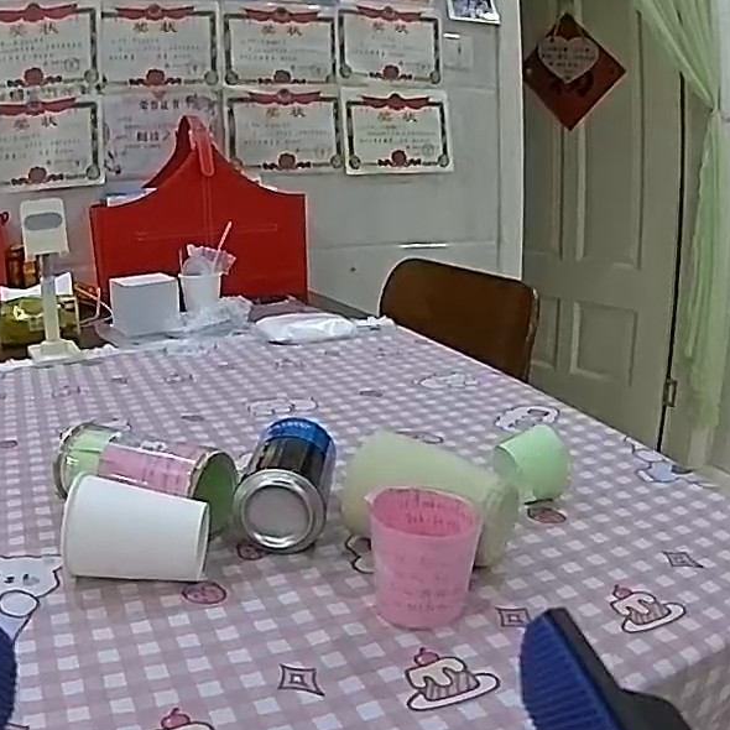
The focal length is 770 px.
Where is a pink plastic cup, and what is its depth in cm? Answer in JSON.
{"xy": [420, 556], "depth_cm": 41.8}
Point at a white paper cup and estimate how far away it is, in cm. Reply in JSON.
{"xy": [135, 546], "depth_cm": 47.5}
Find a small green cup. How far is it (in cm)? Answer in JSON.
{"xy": [532, 462], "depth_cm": 56.6}
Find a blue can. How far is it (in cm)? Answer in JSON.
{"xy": [288, 483], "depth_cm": 51.0}
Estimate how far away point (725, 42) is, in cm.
187.9
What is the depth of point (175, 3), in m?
1.45
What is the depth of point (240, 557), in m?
0.53
